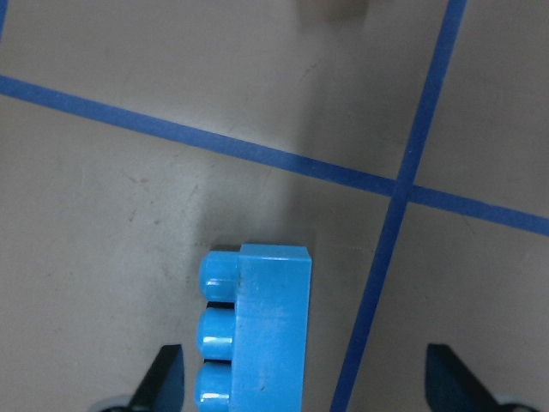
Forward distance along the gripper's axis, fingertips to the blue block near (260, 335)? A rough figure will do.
Estimated 4 centimetres.
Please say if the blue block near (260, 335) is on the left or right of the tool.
That's left.
